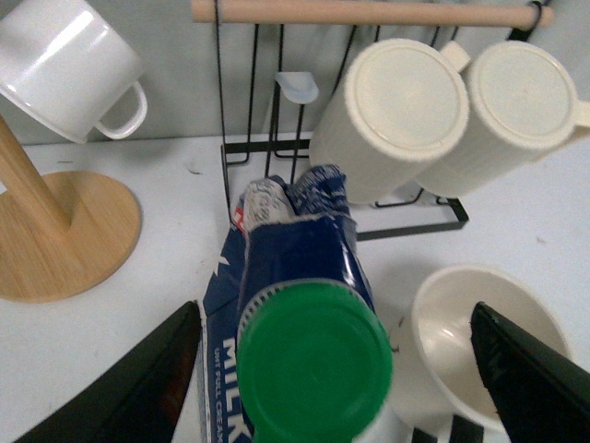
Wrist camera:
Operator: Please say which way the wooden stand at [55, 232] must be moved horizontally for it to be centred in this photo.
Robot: Right
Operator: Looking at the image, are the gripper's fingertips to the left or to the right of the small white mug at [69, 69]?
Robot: Right
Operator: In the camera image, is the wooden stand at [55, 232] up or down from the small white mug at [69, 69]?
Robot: Down
